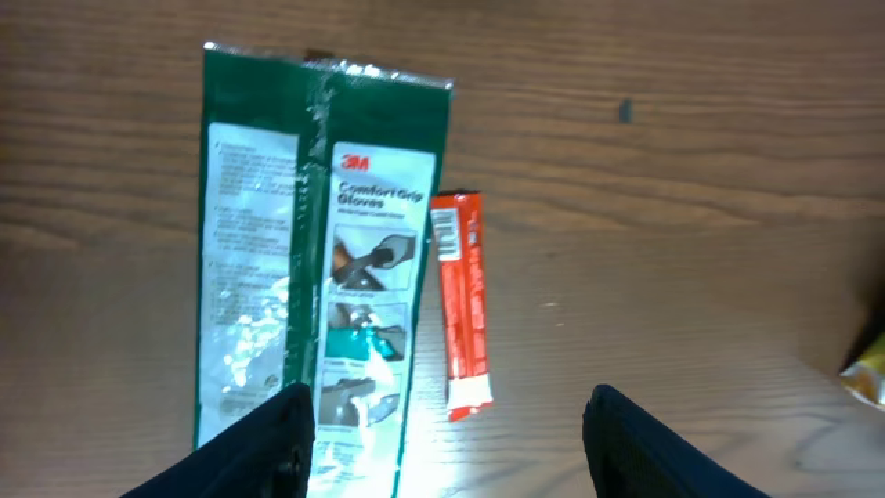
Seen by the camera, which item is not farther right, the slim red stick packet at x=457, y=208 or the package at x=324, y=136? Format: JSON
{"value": "the package"}
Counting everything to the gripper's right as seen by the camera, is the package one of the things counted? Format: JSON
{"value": "no"}
